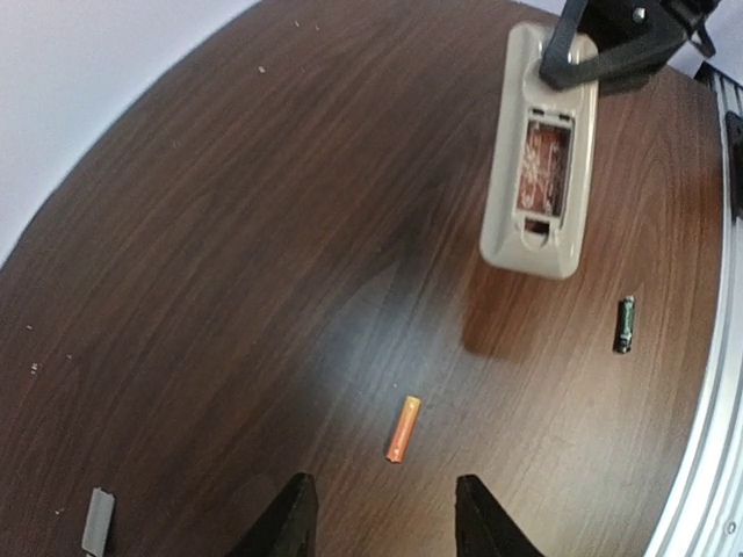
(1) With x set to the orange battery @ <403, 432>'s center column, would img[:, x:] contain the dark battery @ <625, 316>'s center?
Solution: yes
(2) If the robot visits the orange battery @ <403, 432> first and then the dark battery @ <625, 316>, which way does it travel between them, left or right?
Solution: right
